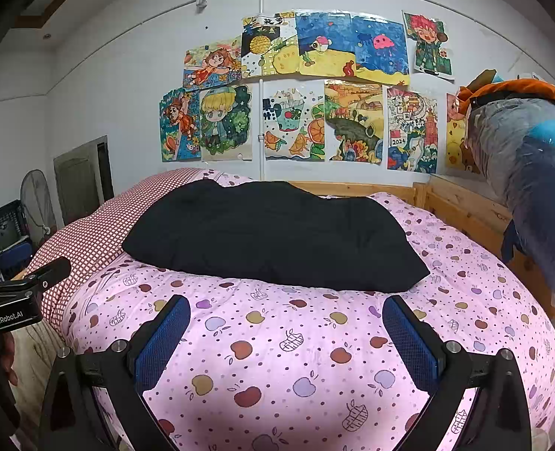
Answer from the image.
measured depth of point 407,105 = 31 inches
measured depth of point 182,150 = 41 inches
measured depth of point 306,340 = 8 inches
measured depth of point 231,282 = 12 inches
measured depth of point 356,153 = 36 inches
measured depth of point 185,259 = 14 inches
